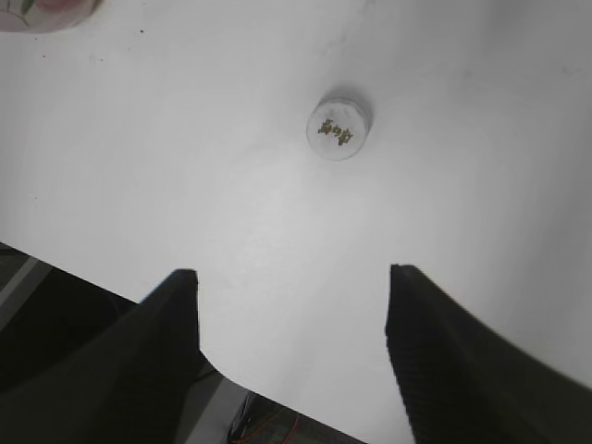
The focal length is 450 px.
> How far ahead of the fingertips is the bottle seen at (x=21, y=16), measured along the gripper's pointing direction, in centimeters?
The bottle seen at (x=21, y=16): 11 centimeters.
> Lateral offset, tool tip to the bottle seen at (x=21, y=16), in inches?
Roughly 4 inches to the left.
